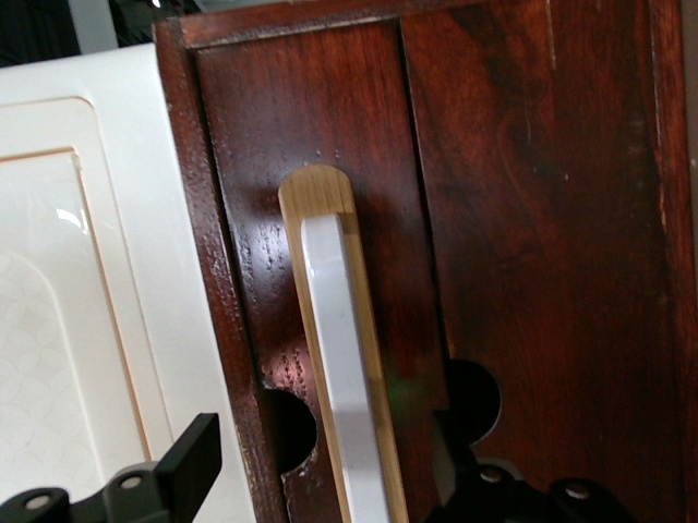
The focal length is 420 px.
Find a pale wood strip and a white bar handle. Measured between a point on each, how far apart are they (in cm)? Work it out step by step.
Pale wood strip: at (316, 197), depth ~ 16.5 cm
White bar handle: at (343, 372), depth ~ 14.5 cm
Gap in the image plane ~ 6.4 cm
Depth gap = 16.5 - 14.5 = 2.0 cm
Total distance = sqrt(gap in the image plane**2 + depth gap**2) = sqrt(6.4**2 + 2.0**2) = 6.7 cm
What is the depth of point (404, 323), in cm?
17.5
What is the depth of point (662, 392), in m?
0.182
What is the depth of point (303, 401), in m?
0.183
